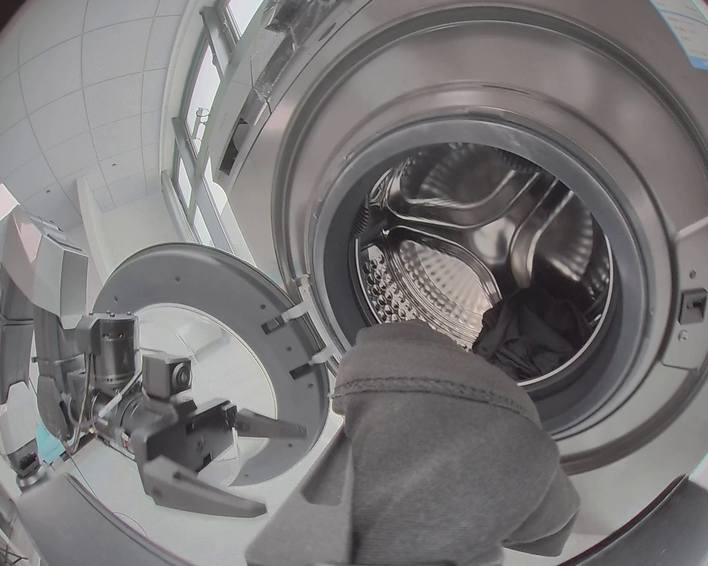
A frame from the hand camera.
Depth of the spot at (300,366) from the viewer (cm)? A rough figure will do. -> 29 cm
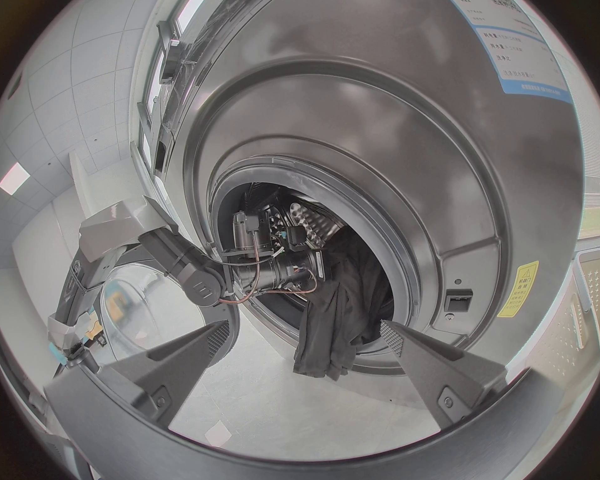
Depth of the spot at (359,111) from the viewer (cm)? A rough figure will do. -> 7 cm
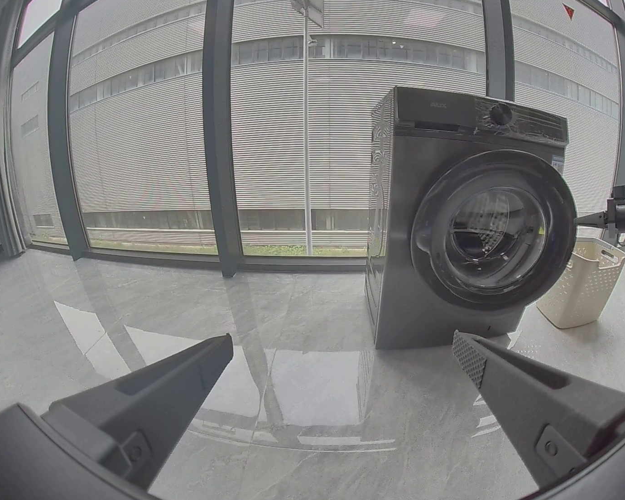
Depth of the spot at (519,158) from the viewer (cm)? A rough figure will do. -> 46 cm
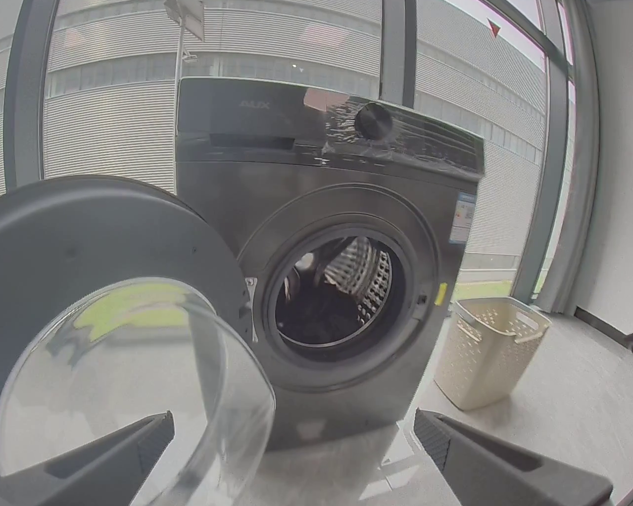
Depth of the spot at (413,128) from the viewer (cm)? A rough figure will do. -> 42 cm
